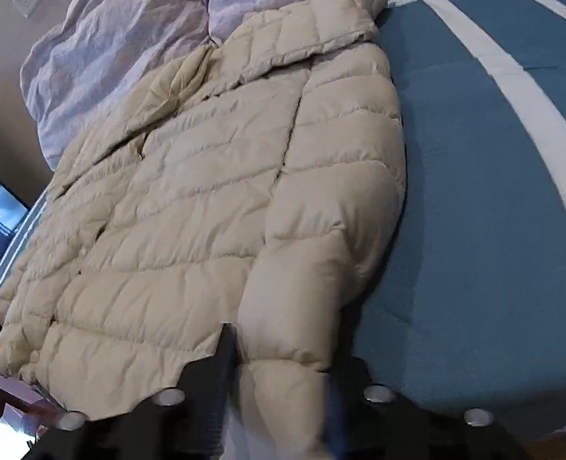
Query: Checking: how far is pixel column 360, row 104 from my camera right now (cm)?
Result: Its depth is about 15.6 centimeters.
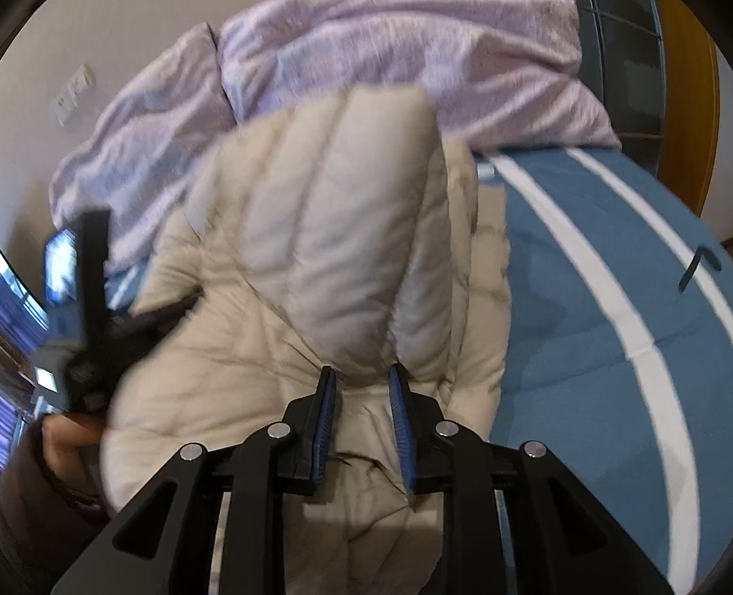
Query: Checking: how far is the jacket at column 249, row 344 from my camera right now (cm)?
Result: Its depth is about 12.4 centimeters.
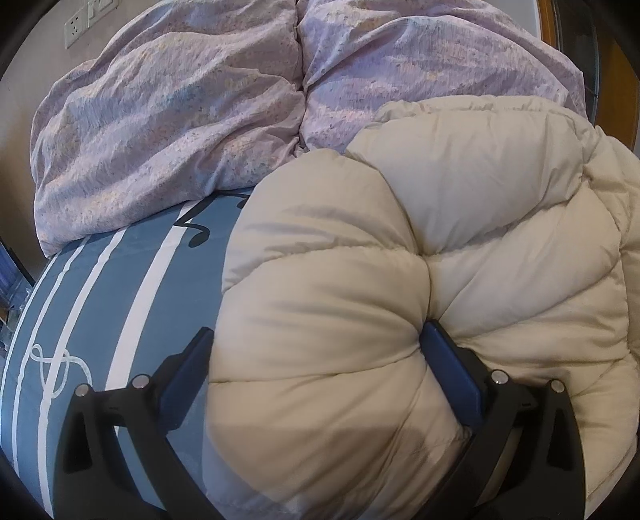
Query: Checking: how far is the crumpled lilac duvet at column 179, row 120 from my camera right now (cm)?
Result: Its depth is about 23.4 centimeters.
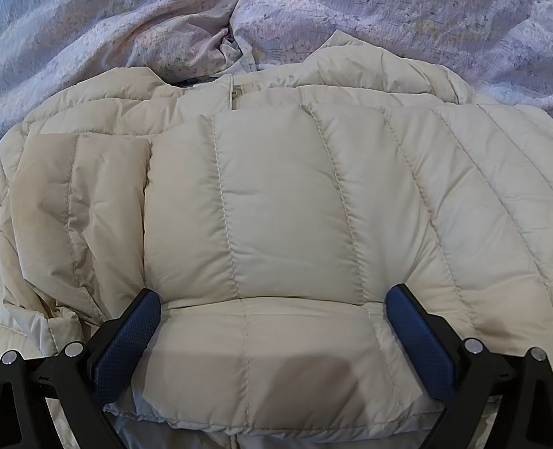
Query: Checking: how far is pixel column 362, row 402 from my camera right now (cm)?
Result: Its depth is about 7.4 centimeters.
